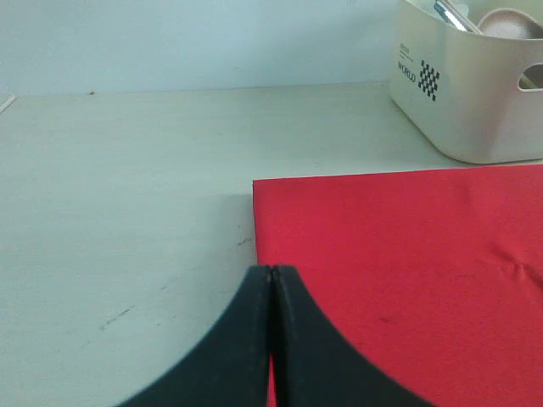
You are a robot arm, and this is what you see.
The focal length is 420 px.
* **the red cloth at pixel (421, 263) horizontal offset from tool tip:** 12.1cm to the right
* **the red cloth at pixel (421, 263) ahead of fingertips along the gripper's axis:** 19.6cm
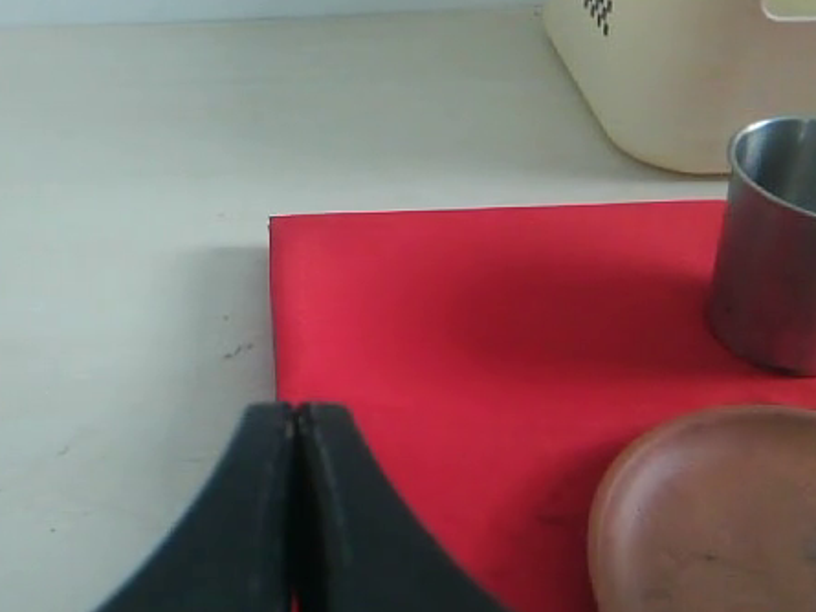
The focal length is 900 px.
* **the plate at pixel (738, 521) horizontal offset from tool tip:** 14.1cm to the right
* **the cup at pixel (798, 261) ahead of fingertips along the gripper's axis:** 19.2cm
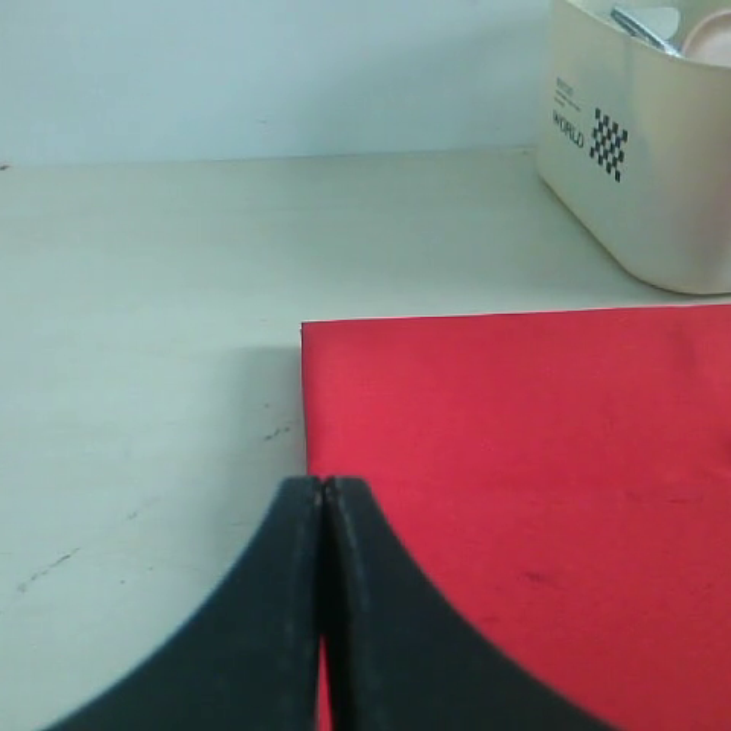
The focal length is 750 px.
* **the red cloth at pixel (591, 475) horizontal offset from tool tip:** 12.1cm to the right
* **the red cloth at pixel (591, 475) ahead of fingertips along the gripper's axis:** 19.5cm
